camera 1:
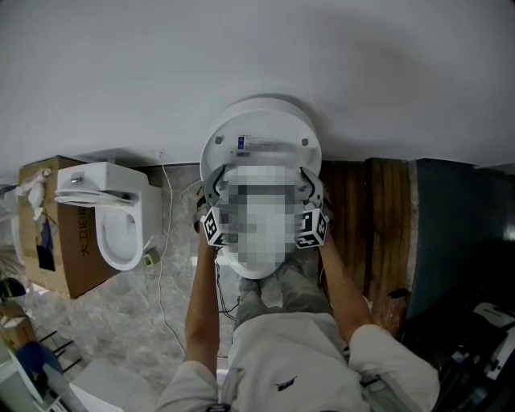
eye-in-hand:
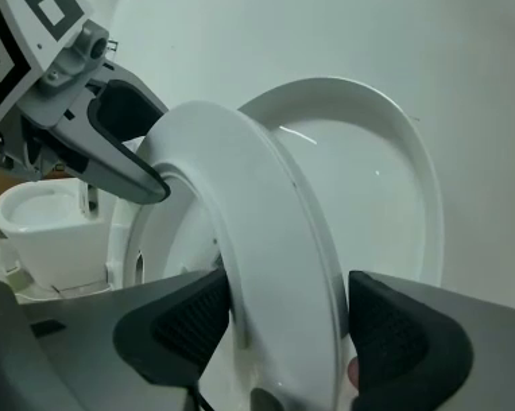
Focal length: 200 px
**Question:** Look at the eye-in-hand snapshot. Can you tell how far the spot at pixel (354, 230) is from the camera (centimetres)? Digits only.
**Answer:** 21.3

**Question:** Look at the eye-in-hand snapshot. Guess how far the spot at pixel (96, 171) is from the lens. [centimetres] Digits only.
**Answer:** 12.3

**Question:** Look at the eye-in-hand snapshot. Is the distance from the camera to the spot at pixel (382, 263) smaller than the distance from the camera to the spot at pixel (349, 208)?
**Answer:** yes

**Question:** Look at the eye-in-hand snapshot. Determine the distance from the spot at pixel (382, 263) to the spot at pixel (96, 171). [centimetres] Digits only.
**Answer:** 26.2

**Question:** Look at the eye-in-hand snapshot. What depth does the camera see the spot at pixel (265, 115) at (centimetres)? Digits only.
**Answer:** 27.1

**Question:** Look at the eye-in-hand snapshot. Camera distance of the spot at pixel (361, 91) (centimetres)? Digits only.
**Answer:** 18.2

